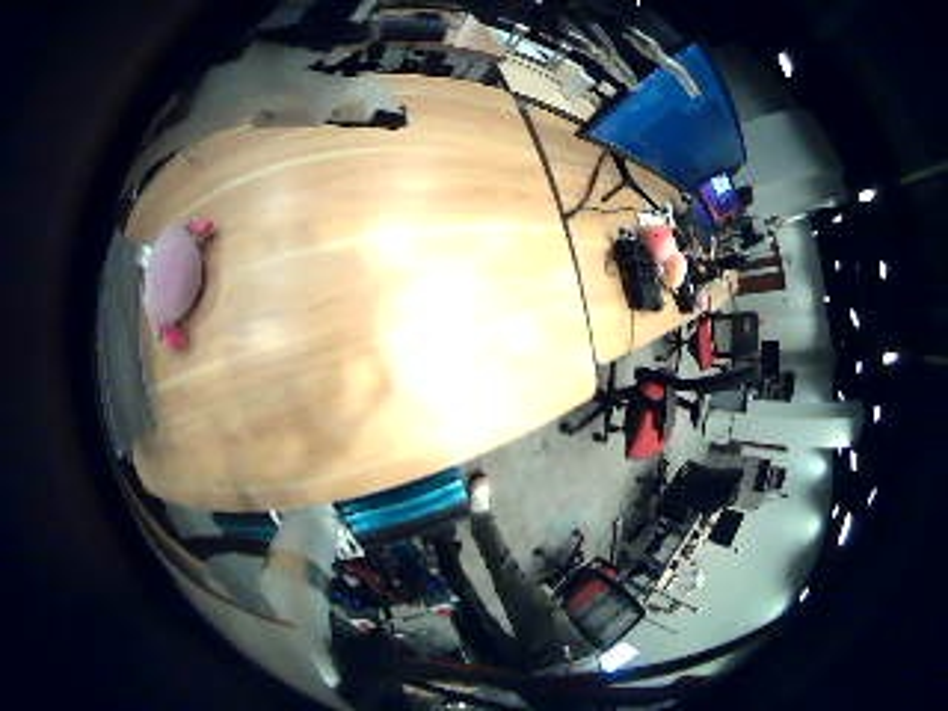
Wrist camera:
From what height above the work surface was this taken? 0.288 m
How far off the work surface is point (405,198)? 0.000 m
